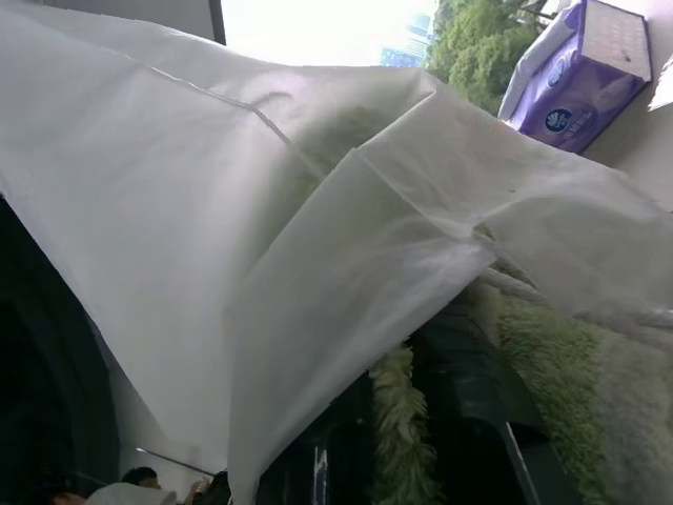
Tell me the depth offset from point (x=631, y=473) to point (x=372, y=156). Answer in a sentence. Answer: Point (x=372, y=156) is 0.024m farther back.
How far away does point (x=445, y=238) sit from the point where this was shot? Answer in a sentence. Answer: The depth is 0.075m.
Which has the larger depth value, point (x=390, y=347) or point (x=321, y=213)? Tell me briefly. Answer: Point (x=321, y=213), I'd say.
Quick one: depth of point (x=549, y=419)? Answer in a sentence. Answer: It's roughly 0.068m from the lens.
Between point (x=372, y=156) and point (x=453, y=244), how far is it? Tell me briefly. Answer: Approximately 0.026m.
I want to know how far point (x=453, y=244) is from the camera. Tell me briefly. Answer: Close to 0.074m.
